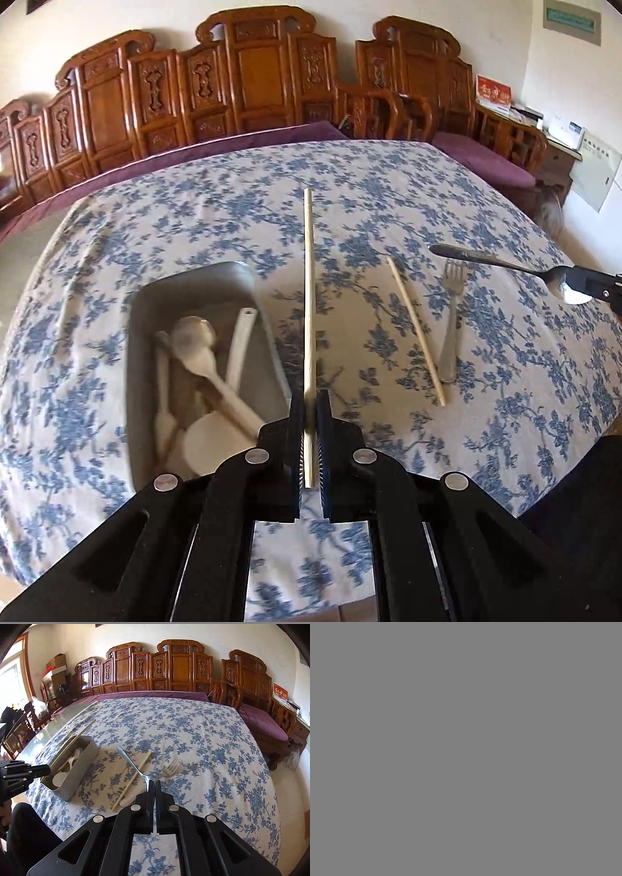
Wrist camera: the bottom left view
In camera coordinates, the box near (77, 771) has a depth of 266 millimeters.
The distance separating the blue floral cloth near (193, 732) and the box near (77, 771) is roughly 386 millimeters.
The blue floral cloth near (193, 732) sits 400 millimeters from the camera.
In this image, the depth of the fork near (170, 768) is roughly 296 millimeters.
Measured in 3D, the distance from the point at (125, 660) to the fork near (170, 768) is 1482 millimeters.
